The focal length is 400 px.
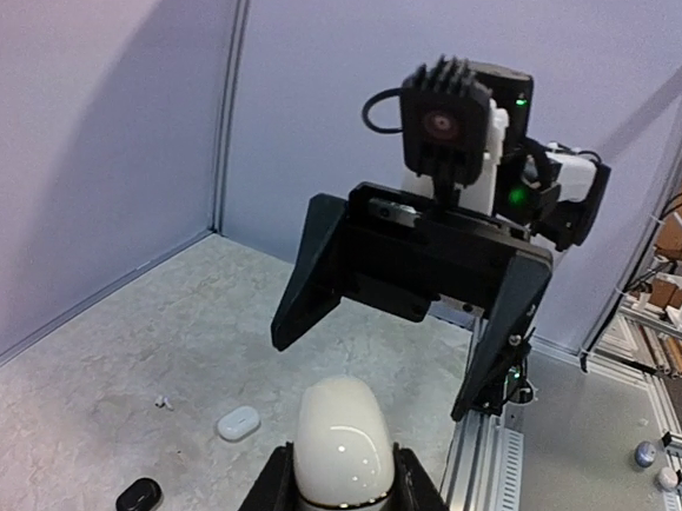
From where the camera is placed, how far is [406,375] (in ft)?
2.336

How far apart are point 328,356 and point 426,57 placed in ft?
2.046

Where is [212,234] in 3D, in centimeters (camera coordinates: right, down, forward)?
(-33.8, -5.5, 102.2)

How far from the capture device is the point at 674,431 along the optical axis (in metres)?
0.640

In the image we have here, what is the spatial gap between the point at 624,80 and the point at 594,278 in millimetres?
432

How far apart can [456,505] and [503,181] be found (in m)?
0.456

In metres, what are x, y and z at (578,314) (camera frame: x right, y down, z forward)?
(0.554, 0.138, 0.818)

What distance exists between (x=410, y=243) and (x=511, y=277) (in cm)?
6.1

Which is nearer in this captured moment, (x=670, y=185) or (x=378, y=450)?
(x=378, y=450)

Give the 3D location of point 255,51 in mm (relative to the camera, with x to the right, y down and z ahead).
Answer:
(-208, -493, 870)

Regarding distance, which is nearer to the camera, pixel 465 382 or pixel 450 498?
pixel 465 382

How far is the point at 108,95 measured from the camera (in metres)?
0.603

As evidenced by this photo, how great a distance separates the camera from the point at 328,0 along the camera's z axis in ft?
2.507

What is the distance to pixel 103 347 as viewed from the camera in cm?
60.3

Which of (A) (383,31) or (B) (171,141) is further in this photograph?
(B) (171,141)

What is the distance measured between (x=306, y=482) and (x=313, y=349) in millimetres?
665

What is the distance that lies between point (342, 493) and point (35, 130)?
26.81 inches

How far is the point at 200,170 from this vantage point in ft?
3.136

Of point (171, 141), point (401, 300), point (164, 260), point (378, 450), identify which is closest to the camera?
point (378, 450)

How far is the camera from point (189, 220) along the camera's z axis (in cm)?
97.9

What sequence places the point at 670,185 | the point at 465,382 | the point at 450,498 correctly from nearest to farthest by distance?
1. the point at 465,382
2. the point at 450,498
3. the point at 670,185

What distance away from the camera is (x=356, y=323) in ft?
2.691

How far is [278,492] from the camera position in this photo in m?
0.070
